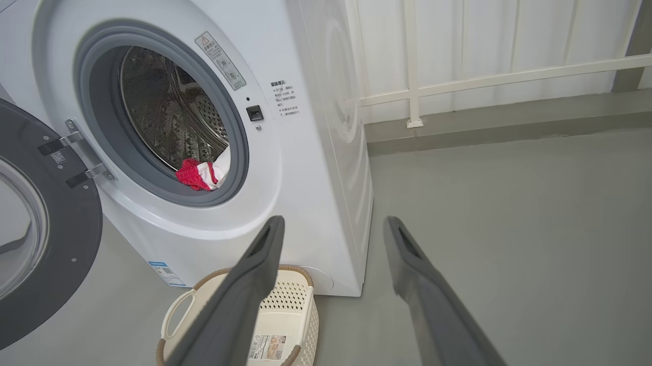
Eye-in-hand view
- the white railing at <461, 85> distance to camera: 41 inches
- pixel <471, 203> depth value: 30 inches
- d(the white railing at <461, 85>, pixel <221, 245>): 44 inches
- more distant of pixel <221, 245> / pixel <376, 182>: Pixel <376, 182>
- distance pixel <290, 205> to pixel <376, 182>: 24 inches
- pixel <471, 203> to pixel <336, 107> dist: 22 inches
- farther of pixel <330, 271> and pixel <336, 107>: Pixel <330, 271>
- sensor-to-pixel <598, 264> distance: 20 inches
